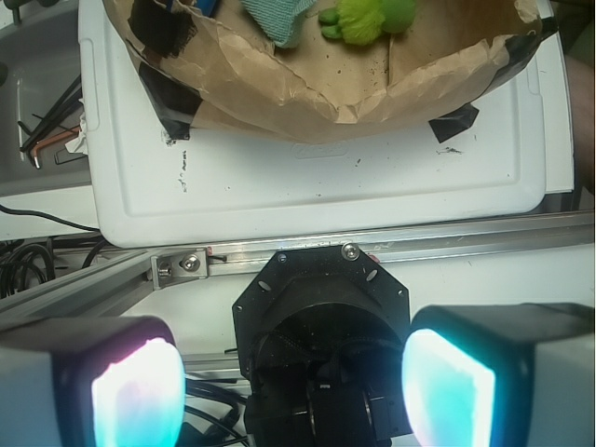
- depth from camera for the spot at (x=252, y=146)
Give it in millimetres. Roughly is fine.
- Maybe 258 mm.
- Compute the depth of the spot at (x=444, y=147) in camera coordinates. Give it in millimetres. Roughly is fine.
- Roughly 250 mm from the viewpoint.
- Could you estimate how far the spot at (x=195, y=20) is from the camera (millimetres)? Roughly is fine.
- The depth is 128 mm.
